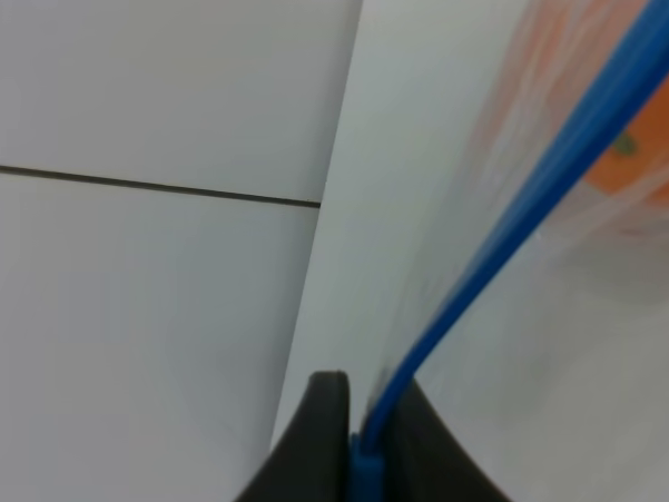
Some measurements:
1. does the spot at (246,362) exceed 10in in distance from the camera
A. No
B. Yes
B
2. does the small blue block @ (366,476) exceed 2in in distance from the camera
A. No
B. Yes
B
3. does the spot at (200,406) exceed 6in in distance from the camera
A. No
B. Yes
B
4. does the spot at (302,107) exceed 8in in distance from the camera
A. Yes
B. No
A
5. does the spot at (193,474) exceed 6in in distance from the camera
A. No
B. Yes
B
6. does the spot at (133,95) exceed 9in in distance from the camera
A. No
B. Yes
B
